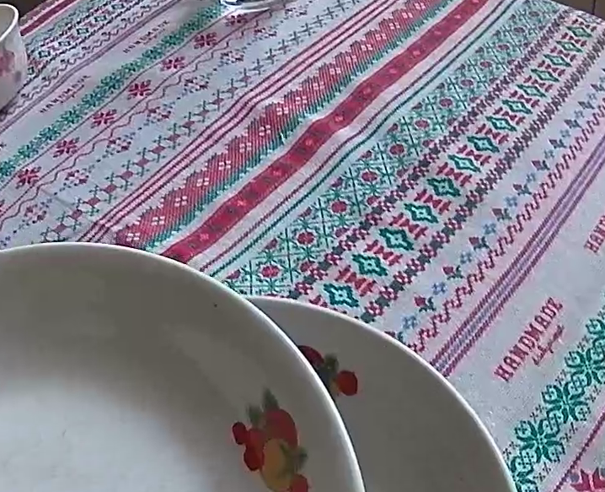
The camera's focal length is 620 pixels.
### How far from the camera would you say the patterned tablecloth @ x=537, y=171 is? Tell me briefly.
Looks like 265 millimetres.

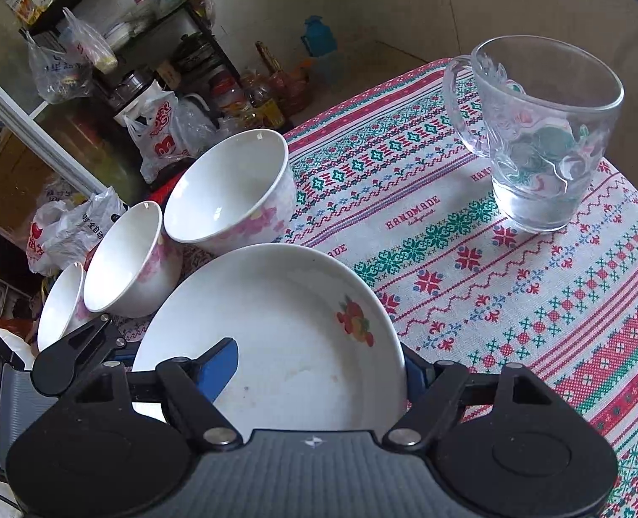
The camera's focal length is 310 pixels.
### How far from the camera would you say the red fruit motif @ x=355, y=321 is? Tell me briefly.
Looks like 142 millimetres.

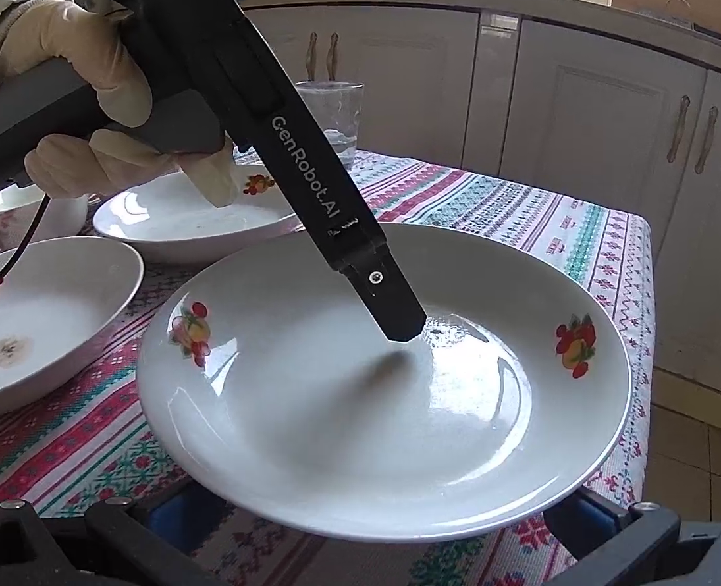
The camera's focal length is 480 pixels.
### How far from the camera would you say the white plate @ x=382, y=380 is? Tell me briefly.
Looks like 172 millimetres.

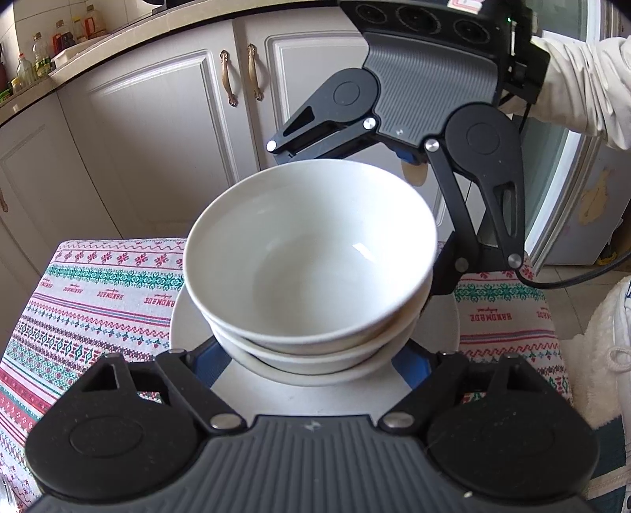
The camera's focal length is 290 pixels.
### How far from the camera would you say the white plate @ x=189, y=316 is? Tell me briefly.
Looks like 177 millimetres.

